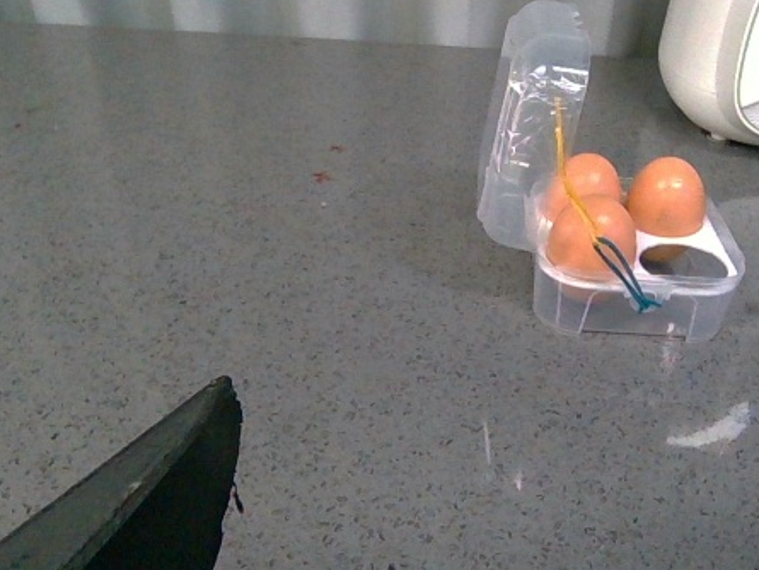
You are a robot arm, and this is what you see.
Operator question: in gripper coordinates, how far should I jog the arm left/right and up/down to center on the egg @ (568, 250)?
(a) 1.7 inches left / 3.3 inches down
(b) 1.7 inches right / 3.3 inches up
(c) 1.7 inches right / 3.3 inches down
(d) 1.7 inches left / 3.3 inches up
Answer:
(c)
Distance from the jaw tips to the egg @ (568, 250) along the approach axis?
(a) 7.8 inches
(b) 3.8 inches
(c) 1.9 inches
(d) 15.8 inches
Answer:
(a)
